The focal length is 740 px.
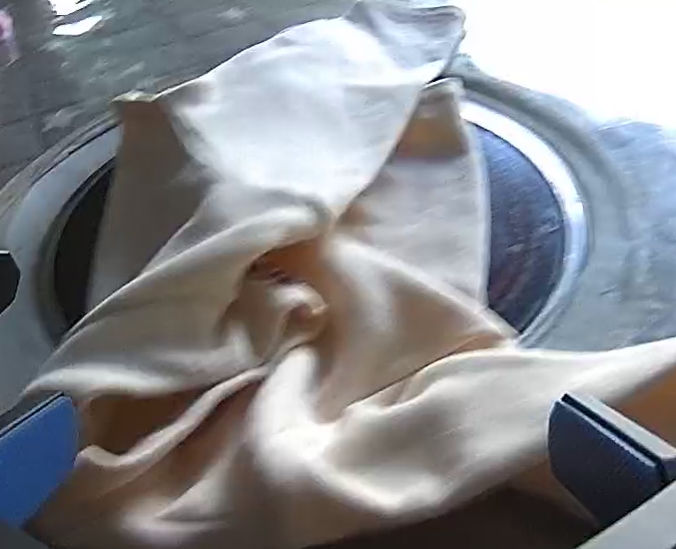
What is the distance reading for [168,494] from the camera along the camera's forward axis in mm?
186

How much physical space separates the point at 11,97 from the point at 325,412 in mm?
355

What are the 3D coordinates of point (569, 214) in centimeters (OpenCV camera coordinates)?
(10.3, -2.6, 31.9)

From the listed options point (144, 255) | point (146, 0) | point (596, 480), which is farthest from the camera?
point (146, 0)

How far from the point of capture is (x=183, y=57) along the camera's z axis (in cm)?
47.2

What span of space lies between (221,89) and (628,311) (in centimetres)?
20.9

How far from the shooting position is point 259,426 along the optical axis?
0.18 meters

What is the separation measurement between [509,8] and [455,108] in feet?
0.62

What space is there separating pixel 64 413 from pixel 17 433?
0.02 m

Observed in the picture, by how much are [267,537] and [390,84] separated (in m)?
0.27

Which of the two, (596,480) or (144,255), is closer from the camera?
(596,480)

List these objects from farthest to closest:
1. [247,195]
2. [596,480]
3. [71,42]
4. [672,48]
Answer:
[71,42] → [672,48] → [247,195] → [596,480]

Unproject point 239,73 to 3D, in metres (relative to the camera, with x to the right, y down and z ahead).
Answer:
(-0.049, -0.100, 0.359)

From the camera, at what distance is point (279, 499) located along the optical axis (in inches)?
6.65

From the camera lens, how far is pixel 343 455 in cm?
18.4

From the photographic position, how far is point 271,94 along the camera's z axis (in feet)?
1.15

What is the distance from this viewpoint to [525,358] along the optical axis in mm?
207

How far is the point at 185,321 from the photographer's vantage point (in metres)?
0.22

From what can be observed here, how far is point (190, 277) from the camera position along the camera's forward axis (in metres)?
0.22

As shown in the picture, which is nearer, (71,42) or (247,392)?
(247,392)

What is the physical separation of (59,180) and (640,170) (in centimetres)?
29.3

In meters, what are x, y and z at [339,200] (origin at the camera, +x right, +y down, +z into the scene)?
(0.001, -0.028, 0.275)

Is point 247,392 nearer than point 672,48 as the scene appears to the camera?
Yes
